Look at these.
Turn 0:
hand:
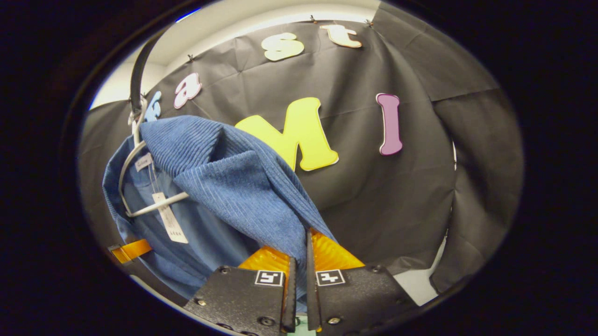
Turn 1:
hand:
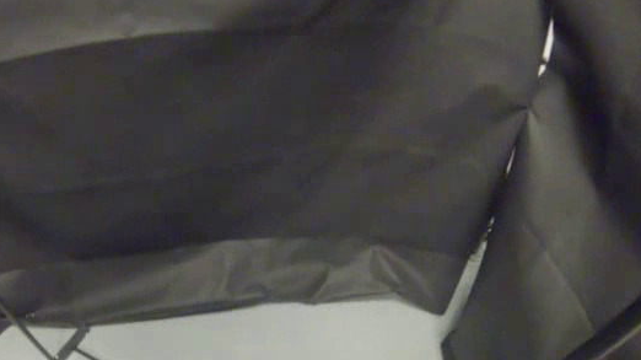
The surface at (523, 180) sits 0.866 m from the camera.
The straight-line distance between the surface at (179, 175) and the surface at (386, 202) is 0.568 m.
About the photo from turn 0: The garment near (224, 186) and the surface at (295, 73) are 0.608 m apart.
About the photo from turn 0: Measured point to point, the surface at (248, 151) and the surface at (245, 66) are 0.670 m apart.
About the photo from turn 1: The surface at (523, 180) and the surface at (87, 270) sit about 1.203 m from each other.
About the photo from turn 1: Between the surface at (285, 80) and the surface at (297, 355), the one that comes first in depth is the surface at (285, 80).
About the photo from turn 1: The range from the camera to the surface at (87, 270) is 0.953 m.
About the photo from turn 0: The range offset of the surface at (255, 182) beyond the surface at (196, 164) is 0.025 m.
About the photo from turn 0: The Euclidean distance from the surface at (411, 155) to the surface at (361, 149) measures 0.272 m.
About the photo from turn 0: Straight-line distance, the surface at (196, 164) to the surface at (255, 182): 0.050 m.
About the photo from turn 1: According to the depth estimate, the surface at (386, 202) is 1.095 m from the camera.
